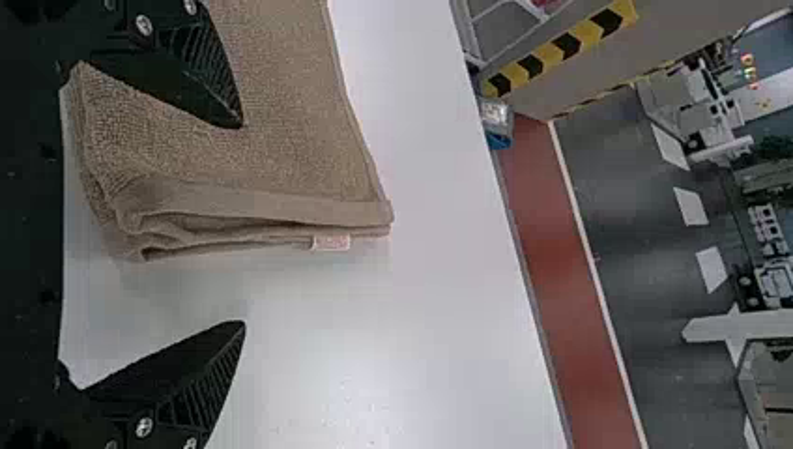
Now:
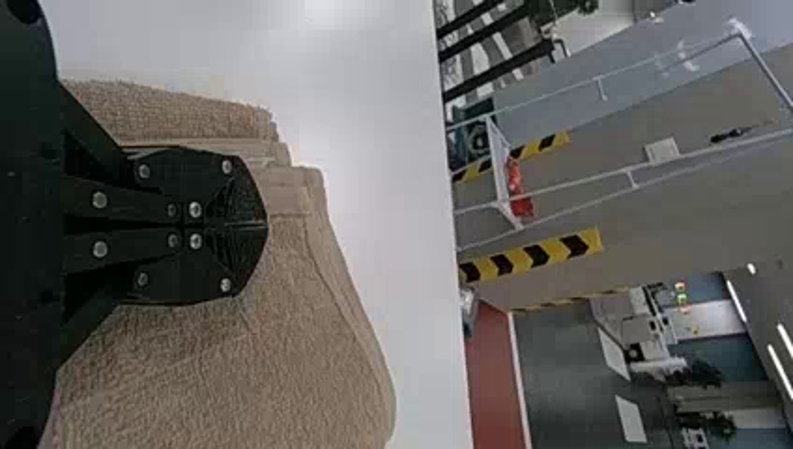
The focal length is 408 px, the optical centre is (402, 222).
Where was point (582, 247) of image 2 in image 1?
[616, 22]
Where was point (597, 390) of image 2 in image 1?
[654, 185]
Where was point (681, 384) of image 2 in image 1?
[748, 165]
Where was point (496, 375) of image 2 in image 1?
[544, 181]
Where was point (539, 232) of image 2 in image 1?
[566, 18]
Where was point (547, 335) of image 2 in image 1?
[594, 139]
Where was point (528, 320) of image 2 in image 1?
[572, 127]
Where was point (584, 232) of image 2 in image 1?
[615, 3]
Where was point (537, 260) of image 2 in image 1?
[569, 51]
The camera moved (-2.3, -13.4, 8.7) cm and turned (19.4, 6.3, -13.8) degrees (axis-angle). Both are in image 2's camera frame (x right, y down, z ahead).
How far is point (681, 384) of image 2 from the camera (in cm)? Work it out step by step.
In image 1: (748, 165)
Lens distortion: small
With the camera's turn undone = (748, 165) rotated by (-19.4, -6.3, 13.8) degrees = (677, 379)
Parallax in y = 379 − 384 = -5 px, too small to triangulate
Depth ≈ 1107.8 cm
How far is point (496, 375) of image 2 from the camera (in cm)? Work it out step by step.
In image 1: (544, 181)
Lens distortion: small
With the camera's turn undone = (544, 181) rotated by (-19.4, -6.3, 13.8) degrees = (488, 349)
Parallax in y = 349 − 375 = -26 px
Pixels from centre = 349 − 222 = 127 px
Depth = (focal length × move down − pixels from centre × move ahead) / parallax = (408 × (-13.4) − 127 × 8.7) / (-26) = (-5467.2 − 1104.9) / (-26) = -6572.1 / (-26) = 252.8 cm
